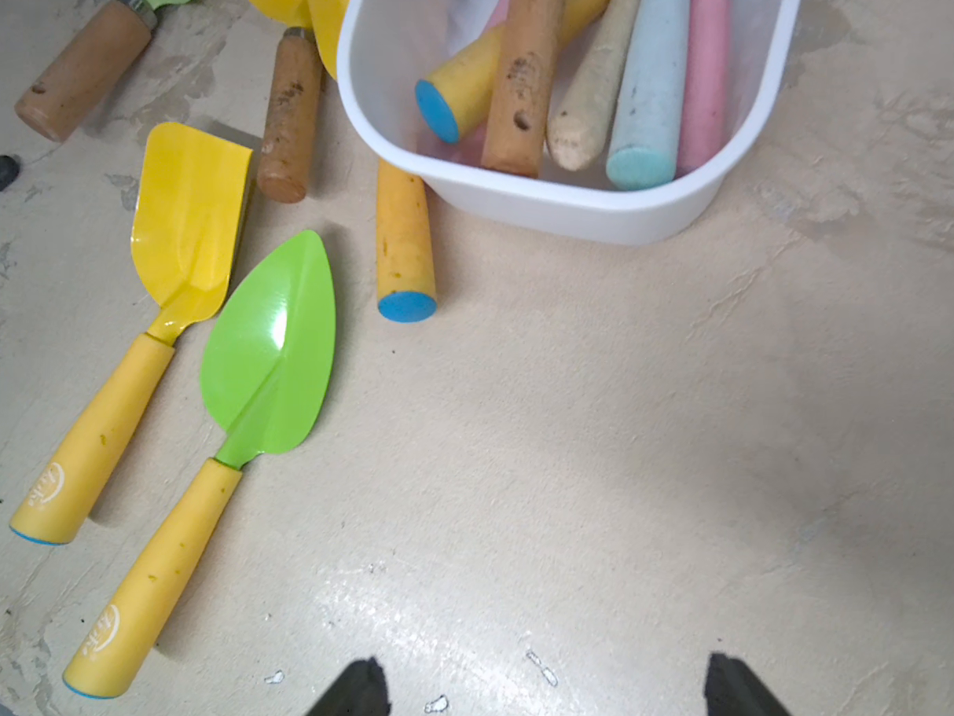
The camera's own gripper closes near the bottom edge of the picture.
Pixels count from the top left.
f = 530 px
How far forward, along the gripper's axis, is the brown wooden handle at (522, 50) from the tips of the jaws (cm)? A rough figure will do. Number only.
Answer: 19
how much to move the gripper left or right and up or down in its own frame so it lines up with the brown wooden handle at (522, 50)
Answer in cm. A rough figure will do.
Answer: left by 1 / up by 11
